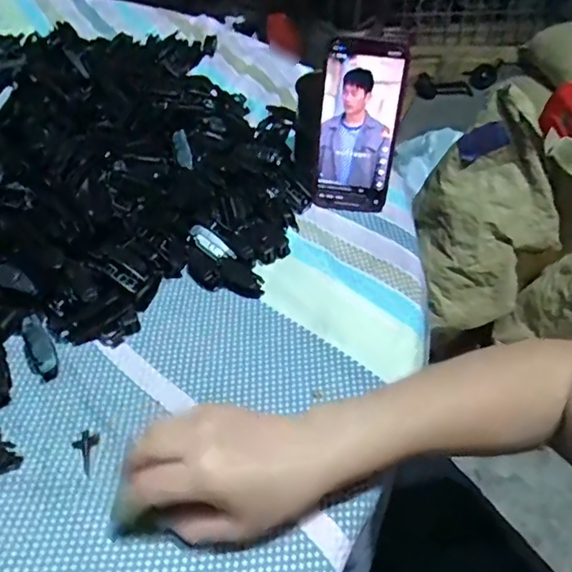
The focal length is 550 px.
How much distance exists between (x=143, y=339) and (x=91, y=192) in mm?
163

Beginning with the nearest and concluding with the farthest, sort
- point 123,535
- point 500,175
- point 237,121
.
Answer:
point 123,535, point 237,121, point 500,175

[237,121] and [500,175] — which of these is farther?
[500,175]

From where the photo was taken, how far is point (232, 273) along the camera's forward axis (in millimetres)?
483

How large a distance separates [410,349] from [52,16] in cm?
81.0

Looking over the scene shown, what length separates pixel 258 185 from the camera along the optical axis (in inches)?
21.98

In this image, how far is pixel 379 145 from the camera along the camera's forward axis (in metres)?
0.536

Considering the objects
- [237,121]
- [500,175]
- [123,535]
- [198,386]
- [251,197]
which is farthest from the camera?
[500,175]

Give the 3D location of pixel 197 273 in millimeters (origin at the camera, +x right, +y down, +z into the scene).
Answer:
(-81, -12, 503)

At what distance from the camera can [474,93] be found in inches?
97.88

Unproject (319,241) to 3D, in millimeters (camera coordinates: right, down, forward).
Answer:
(32, -42, 529)

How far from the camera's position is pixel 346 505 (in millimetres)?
361

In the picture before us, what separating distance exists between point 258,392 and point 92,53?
1.564 ft

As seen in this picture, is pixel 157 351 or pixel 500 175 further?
pixel 500 175

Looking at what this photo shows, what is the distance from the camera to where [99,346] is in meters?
0.444

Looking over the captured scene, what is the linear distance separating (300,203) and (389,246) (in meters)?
0.101

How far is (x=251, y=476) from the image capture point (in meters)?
0.304

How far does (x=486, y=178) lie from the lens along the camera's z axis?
3.659 ft

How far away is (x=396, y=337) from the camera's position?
45.9 centimetres

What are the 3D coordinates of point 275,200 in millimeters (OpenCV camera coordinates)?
(-11, -86, 558)

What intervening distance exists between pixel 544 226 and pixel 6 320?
1.010 meters

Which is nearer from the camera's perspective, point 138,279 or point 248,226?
point 138,279

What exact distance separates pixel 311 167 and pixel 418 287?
0.559 ft
